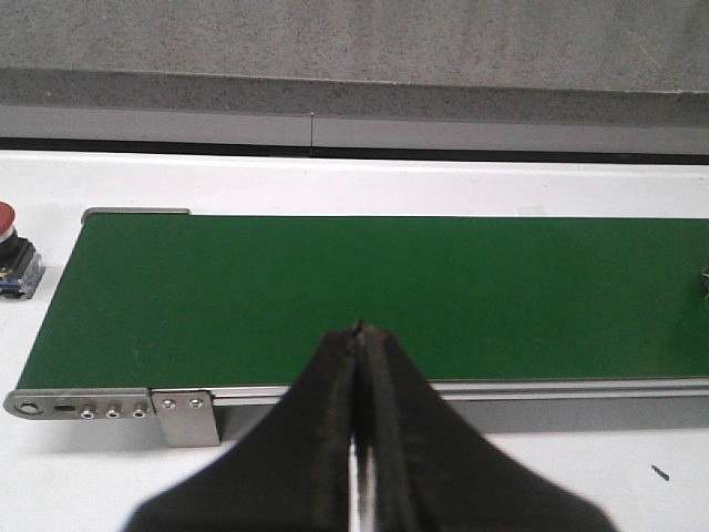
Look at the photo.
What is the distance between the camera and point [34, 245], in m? 0.475 m
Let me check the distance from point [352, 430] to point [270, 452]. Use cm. 2.6 cm
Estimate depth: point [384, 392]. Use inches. 3.4 in
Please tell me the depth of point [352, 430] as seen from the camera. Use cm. 9.3 cm
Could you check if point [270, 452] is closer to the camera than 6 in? yes
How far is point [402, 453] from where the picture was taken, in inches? 2.7 in
